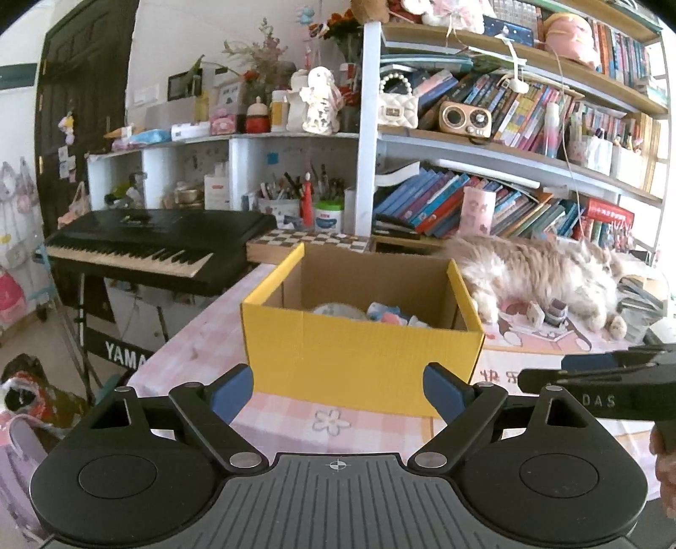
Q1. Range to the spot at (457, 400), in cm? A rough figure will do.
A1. 10 cm

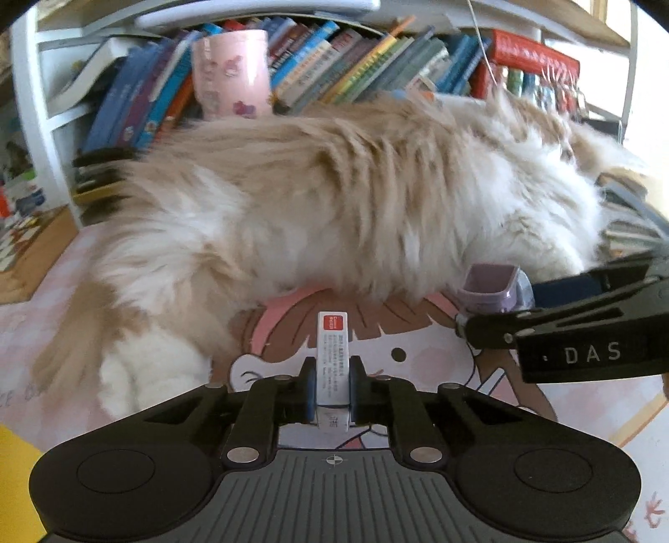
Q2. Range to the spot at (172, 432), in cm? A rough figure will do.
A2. 6 cm

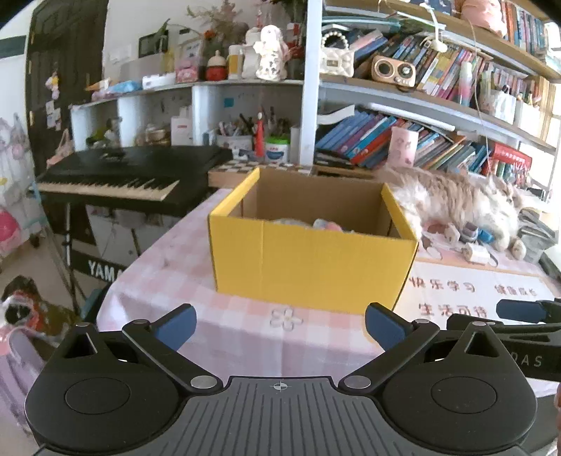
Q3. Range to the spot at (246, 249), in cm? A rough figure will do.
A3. 30 cm

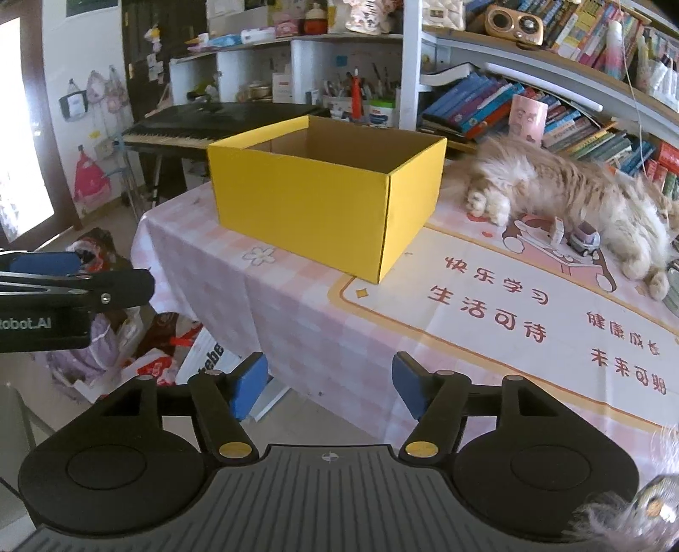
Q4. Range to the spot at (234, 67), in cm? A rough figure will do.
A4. 103 cm

